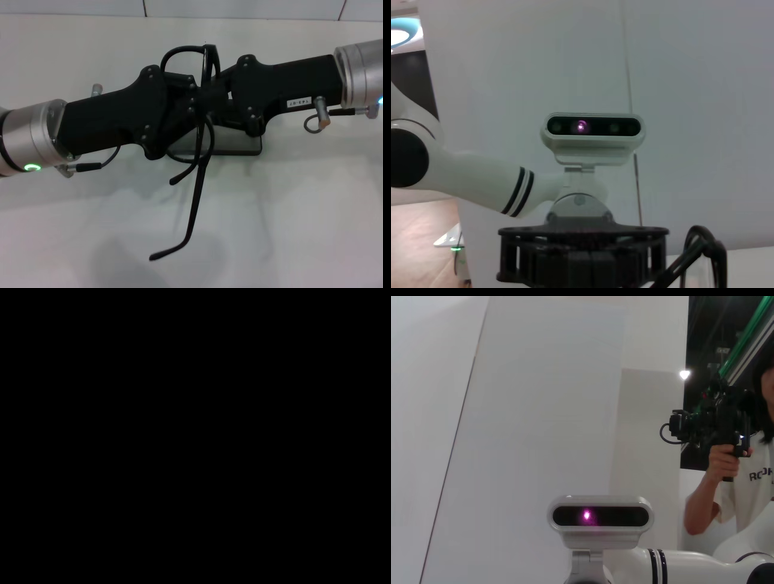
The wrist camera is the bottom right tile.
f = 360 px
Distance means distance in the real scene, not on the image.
[request] What is the distance between the spot at pixel x=420, y=356 and the spot at pixel x=502, y=526, measured point to point?
[reply] approximately 0.407 meters
[request] How far is the spot at pixel x=502, y=526 from me, looking through this camera?
[reply] approximately 0.846 meters
[request] Distance of the spot at pixel x=578, y=335 from the lens?
[reply] approximately 1.016 meters
[request] For the spot at pixel x=455, y=379 and the spot at pixel x=420, y=356, how much farther from the camera is the first?
[reply] approximately 0.147 meters
